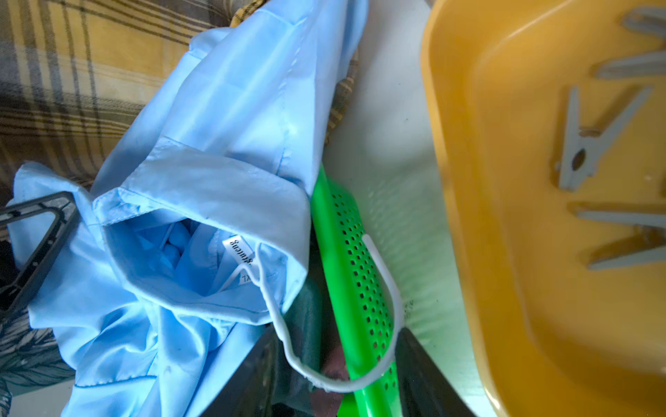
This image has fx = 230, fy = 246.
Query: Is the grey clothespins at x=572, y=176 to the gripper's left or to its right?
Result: Right
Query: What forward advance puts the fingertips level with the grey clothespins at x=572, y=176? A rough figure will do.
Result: ~61 millimeters
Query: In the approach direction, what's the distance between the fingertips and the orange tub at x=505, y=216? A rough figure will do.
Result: ~74 millimeters
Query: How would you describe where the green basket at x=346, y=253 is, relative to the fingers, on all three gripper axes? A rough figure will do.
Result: 6 millimeters right / 5 millimeters up / 47 millimeters forward
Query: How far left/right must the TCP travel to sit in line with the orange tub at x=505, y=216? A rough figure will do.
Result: 112 millimeters right
